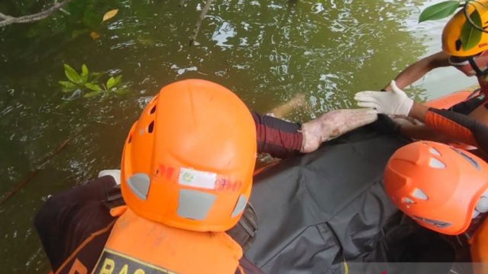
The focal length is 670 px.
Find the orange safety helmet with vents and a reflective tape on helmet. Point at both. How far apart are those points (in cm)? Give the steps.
Orange safety helmet with vents: pixel (190, 157), depth ≈ 111.3 cm
Reflective tape on helmet: pixel (194, 203), depth ≈ 112.8 cm
Gap across the image ≈ 7.9 cm
Depth gap = 112.8 - 111.3 = 1.5 cm
Straight-line distance = √(gap across the image² + depth gap²) = √(7.9² + 1.5²) = 8.0 cm
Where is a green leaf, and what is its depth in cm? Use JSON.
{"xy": [471, 31], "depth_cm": 127.7}
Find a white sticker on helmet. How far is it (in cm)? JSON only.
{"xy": [197, 178], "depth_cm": 111.7}
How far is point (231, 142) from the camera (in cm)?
113.7
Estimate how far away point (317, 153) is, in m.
1.539
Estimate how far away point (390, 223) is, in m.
1.560
